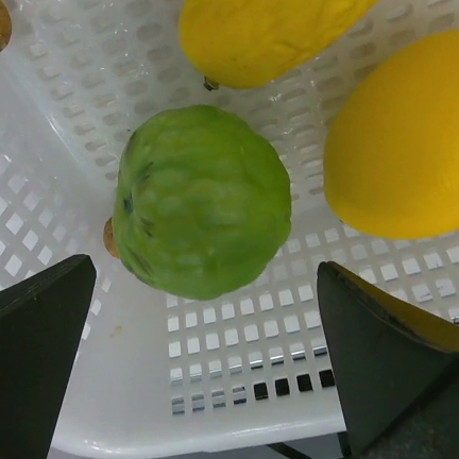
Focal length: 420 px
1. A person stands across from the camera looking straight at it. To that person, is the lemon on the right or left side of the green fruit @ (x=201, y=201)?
Left.
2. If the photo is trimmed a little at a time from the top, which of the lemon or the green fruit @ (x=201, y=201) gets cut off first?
The lemon.
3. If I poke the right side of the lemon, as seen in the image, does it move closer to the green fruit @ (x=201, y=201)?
Yes.
